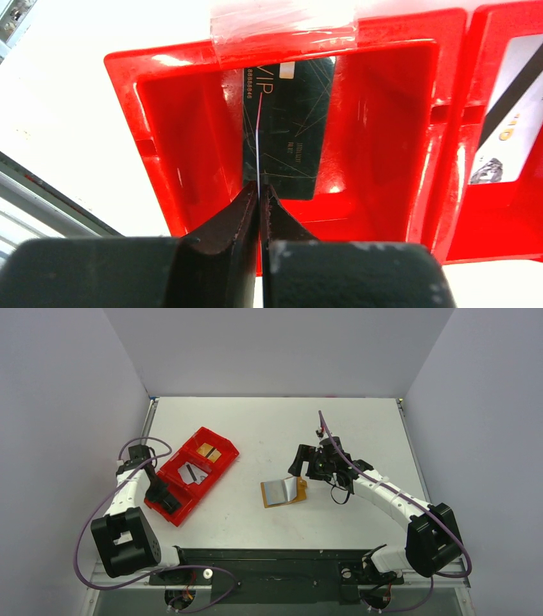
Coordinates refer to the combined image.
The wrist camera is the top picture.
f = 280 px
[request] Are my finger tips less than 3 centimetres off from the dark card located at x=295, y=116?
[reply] No
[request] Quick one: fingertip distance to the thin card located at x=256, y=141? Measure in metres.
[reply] ~0.046 metres
